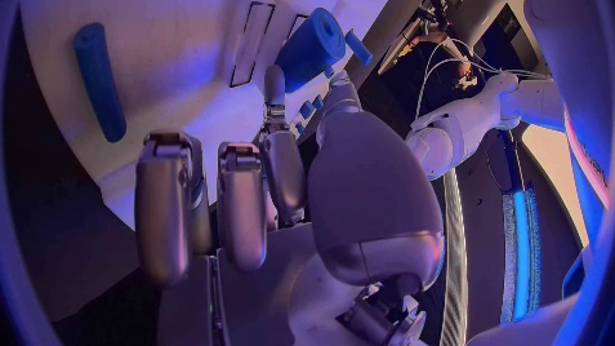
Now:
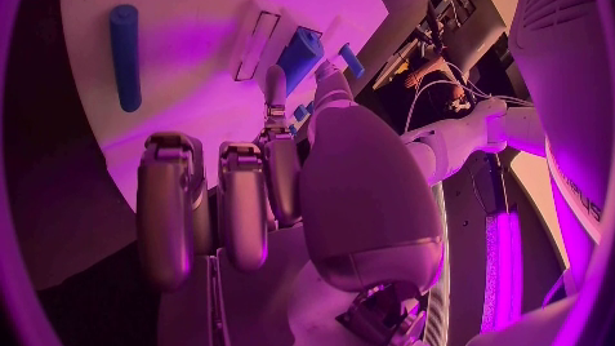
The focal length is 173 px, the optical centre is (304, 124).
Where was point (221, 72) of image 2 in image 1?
[213, 81]
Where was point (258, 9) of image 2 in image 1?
[248, 1]
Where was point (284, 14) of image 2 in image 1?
[279, 3]
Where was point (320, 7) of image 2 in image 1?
out of view
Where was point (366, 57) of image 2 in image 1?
[372, 41]
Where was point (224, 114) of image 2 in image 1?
[224, 123]
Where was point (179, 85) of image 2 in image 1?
[168, 102]
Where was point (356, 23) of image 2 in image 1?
[360, 7]
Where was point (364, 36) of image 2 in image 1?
[368, 20]
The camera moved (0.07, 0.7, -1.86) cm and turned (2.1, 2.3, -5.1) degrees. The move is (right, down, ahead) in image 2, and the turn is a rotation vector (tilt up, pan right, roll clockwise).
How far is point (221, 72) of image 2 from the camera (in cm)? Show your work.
Same point in image 1: (213, 81)
Lens distortion: too large to triangulate
Depth ≈ 13.4 cm
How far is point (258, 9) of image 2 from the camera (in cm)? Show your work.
Same point in image 1: (248, 1)
Lens distortion: too large to triangulate
Depth ≈ 10.3 cm
